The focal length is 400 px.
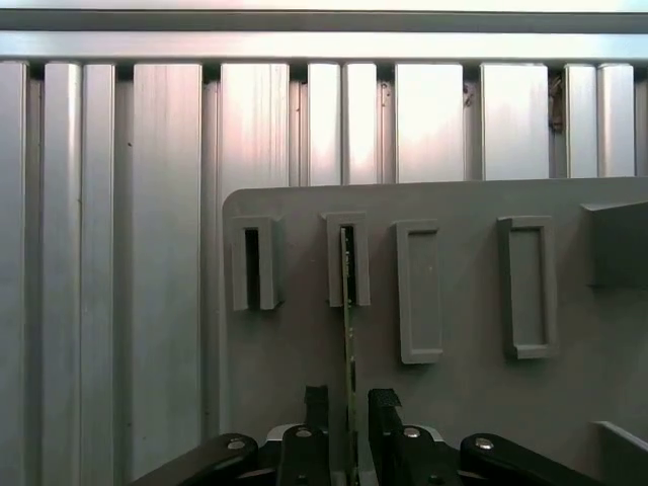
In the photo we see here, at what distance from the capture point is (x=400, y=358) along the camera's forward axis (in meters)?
0.172

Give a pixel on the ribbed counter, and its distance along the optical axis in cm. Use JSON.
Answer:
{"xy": [153, 203], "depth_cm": 18.1}

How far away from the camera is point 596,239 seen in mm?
170

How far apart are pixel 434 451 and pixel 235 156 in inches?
5.55

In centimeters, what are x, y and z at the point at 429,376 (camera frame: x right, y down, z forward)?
(4.6, 5.5, 17.3)

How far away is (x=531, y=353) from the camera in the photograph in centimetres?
16.2

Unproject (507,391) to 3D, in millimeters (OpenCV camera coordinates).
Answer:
(81, 62, 173)

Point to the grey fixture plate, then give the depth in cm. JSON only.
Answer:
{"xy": [285, 354], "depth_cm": 17.3}

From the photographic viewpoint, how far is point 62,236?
180 mm

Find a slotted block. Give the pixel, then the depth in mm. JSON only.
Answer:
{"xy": [346, 261], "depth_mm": 152}

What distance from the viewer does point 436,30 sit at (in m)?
0.185

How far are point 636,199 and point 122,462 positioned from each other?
25.7cm

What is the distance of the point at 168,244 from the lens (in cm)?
18.1

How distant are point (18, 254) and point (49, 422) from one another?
0.077 metres

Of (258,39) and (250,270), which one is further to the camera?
(258,39)

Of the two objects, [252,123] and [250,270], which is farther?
[252,123]

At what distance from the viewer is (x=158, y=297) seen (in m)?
0.180

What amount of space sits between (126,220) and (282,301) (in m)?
0.082

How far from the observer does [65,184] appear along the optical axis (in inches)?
7.12
